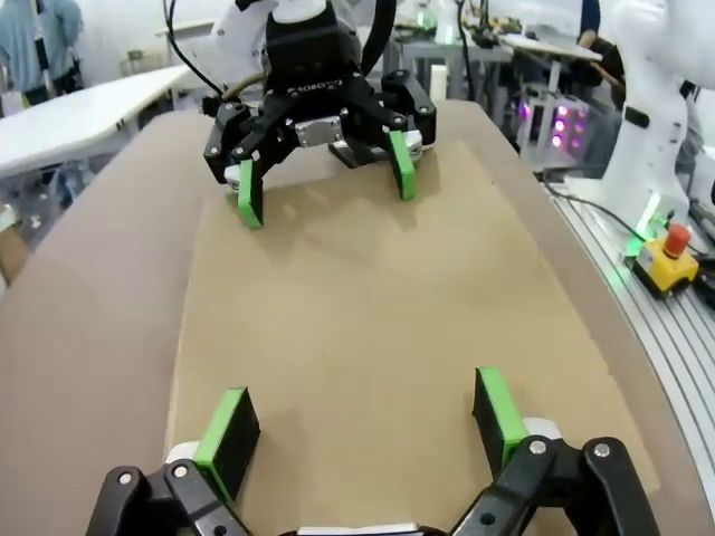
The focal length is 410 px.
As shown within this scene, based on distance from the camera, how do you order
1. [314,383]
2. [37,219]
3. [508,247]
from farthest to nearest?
[37,219] > [508,247] > [314,383]

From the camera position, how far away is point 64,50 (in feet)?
4.923

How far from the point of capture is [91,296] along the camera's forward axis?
0.307 m

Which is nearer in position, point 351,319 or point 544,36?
point 351,319

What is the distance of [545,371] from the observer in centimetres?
14.8

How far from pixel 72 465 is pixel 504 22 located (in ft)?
8.711

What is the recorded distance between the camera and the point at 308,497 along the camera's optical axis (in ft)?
0.391

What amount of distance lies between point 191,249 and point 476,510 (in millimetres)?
341

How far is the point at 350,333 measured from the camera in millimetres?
169

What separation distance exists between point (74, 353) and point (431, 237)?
0.278m

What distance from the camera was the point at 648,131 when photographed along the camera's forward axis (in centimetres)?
49.0

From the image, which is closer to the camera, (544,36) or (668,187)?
(668,187)

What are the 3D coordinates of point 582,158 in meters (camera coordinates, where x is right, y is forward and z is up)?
(1.360, 2.134, 0.704)

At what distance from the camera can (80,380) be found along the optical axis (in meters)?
0.243

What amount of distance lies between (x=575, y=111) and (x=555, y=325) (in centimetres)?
238.2

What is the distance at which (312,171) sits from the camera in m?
0.466

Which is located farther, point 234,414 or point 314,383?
point 314,383

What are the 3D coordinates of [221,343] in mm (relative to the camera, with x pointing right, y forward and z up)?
(-59, 169, -30)

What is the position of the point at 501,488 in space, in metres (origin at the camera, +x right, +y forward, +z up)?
(0.033, 0.080, -0.049)

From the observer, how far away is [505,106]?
7.138 ft

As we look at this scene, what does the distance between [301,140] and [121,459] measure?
0.241 metres

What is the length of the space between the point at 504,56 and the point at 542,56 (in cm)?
24.9

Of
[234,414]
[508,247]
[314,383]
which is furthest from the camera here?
[508,247]
